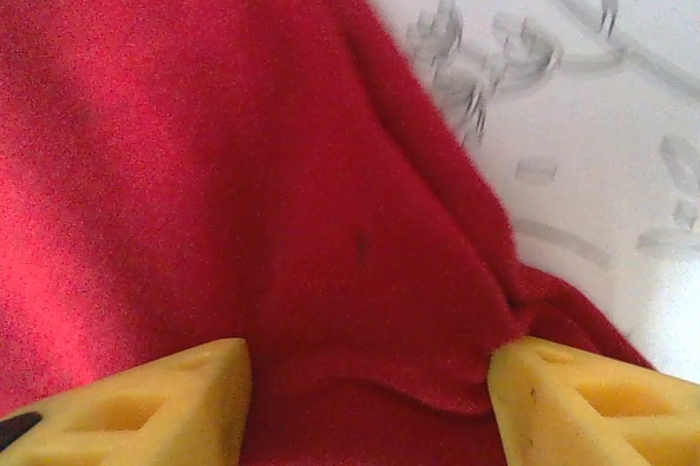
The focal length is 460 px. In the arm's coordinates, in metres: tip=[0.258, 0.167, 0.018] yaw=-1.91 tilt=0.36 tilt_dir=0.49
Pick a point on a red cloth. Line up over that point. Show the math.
Red cloth: at (223, 159)
Spot straight below the gripper: (372, 358)
Error right in the picture ≈ -0.030 m
Error up in the picture ≈ 0.039 m
Picture right, in the arm's axes = (cos(yaw), sin(yaw)) = (cos(-1.91), sin(-1.91)) = (-0.333, -0.943)
Picture up, in the arm's axes = (-sin(yaw), cos(yaw)) = (0.943, -0.333)
Move = error right * picture right + error up * picture up = -0.030 * (-0.333, -0.943) + 0.039 * (0.943, -0.333) = (0.047, 0.015) m
Target = tip + move = (0.258, 0.167) + (0.047, 0.015) = (0.305, 0.182) m
Distance to move = sqrt(0.047^2 + 0.015^2) = 0.049 m
Lined up before moving (within 0.02 m)? 0.049 >= 0.02, so no
